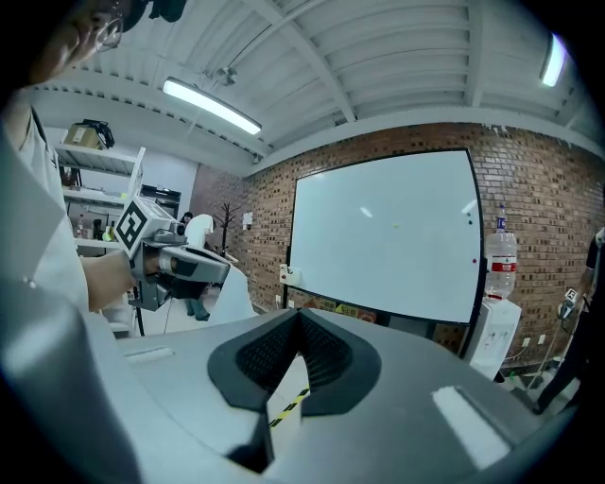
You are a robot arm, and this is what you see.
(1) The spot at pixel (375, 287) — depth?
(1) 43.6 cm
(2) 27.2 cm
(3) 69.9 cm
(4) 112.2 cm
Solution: (3)
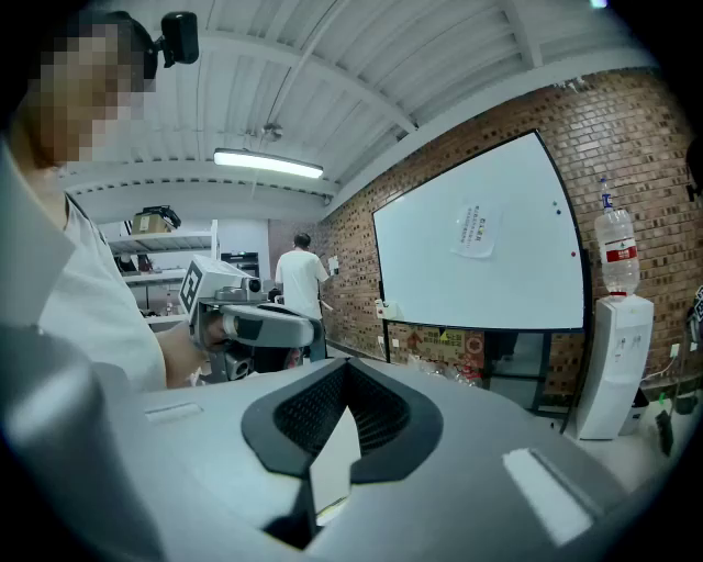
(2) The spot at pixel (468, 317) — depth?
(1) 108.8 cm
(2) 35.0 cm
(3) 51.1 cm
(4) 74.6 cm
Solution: (4)
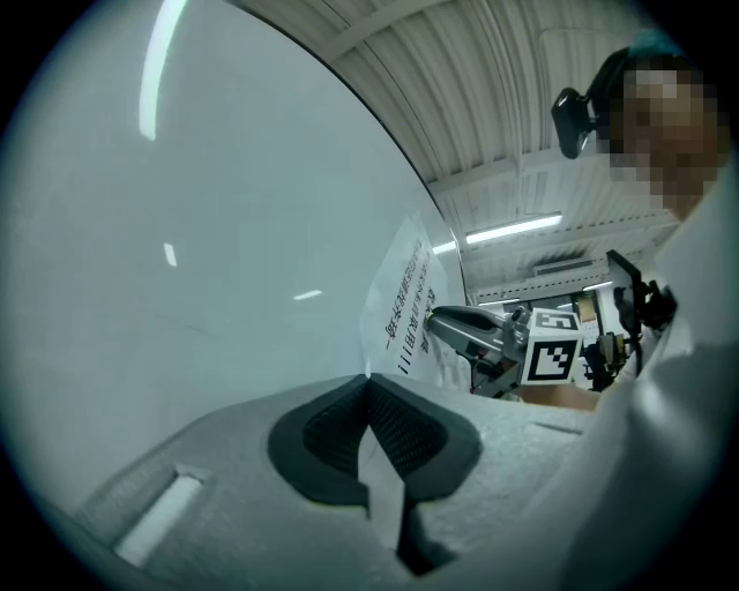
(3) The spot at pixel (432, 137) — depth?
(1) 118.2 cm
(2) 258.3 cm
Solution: (1)
